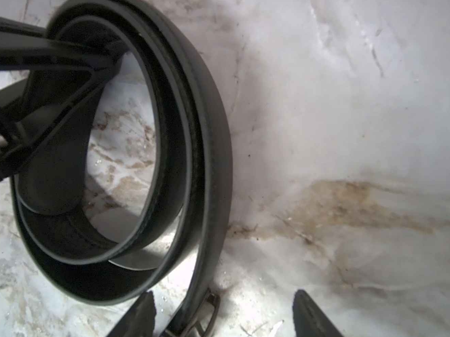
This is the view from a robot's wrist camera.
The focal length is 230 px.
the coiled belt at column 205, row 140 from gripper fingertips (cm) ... 6.5
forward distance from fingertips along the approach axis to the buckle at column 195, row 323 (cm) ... 1.0
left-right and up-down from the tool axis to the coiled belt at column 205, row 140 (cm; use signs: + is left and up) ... [0.9, 5.6]
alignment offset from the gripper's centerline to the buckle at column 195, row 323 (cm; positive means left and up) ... [1.5, -2.9]
